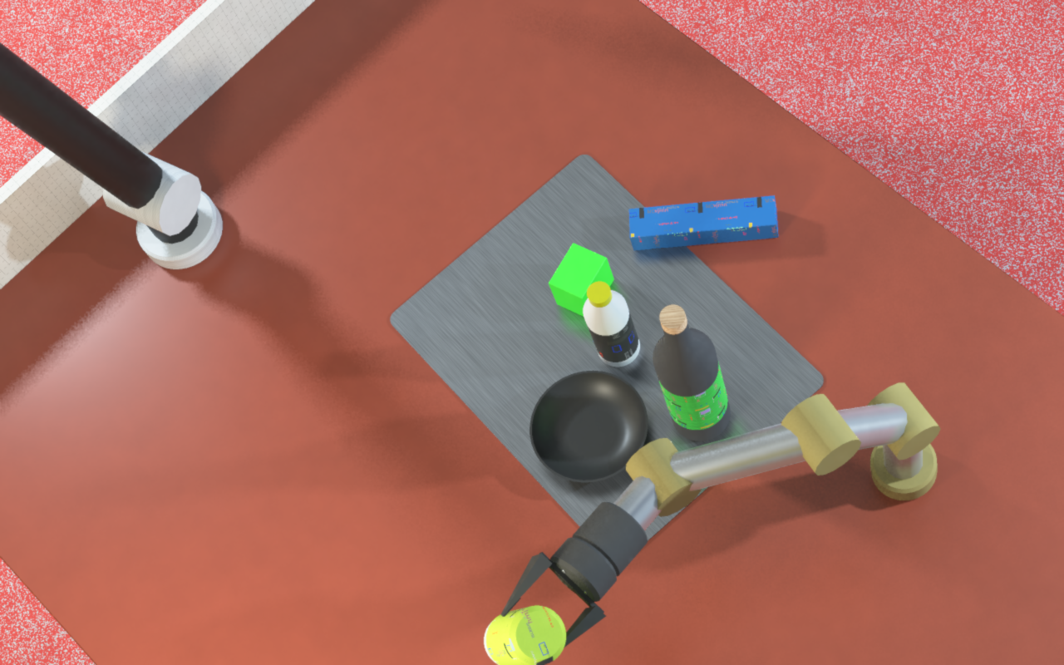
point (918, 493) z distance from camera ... 2.4 m
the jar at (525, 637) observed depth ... 2.1 m
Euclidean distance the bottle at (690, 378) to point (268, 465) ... 0.6 m
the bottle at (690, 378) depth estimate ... 2.3 m
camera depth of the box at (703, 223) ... 2.6 m
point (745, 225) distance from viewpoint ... 2.6 m
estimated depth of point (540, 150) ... 2.7 m
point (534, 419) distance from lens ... 2.5 m
